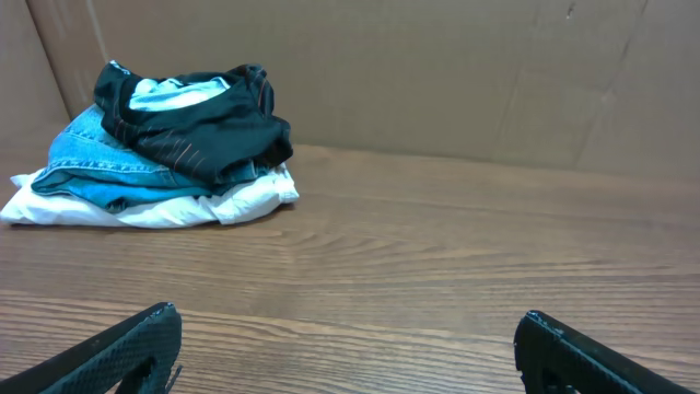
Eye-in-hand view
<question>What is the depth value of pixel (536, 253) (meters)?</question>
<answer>Its depth is about 0.405 m.</answer>
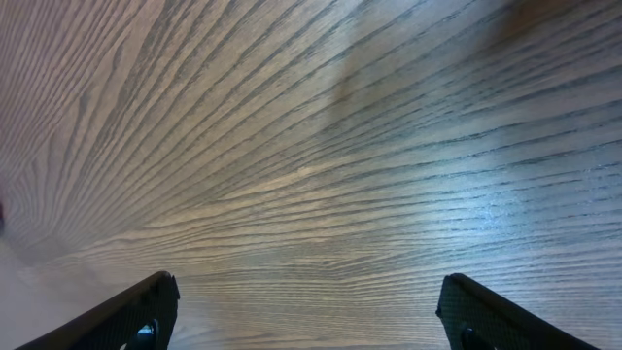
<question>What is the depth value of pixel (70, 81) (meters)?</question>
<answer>Its depth is about 0.241 m.</answer>
